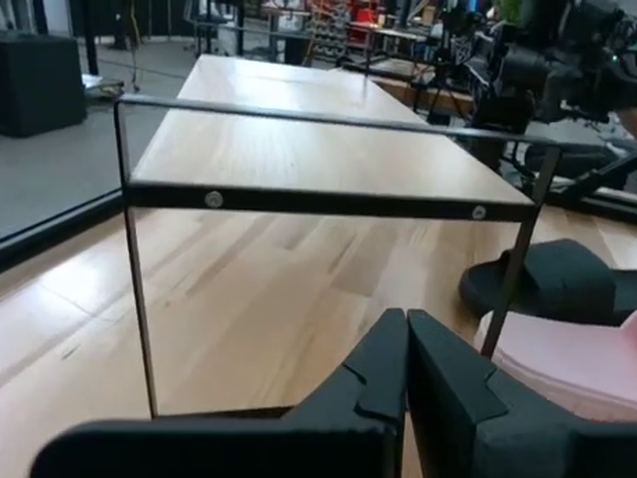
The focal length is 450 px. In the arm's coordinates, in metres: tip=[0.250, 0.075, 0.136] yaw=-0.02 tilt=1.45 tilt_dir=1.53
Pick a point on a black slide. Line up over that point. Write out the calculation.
Black slide: pixel (573, 291)
Where the gripper would land: below the picture
Offset right in the picture ~ 0.181 m
Offset up in the picture ~ 0.242 m
Picture right, in the arm's axes = (cos(yaw), sin(yaw)) = (cos(-0.02), sin(-0.02)) = (1.000, -0.020)
Picture up, in the arm's axes = (-sin(yaw), cos(yaw)) = (0.020, 1.000)
Move = offset right * picture right + offset up * picture up = 0.181 * (1.000, -0.020) + 0.242 * (0.020, 1.000) = (0.186, 0.238) m
New position = tip + move = (0.250, 0.075) + (0.186, 0.238) = (0.436, 0.313) m
Distance to move = sqrt(0.186**2 + 0.238**2) = 0.302 m
Lined up before moving (within 0.02 m)? 0.302 >= 0.02, so no
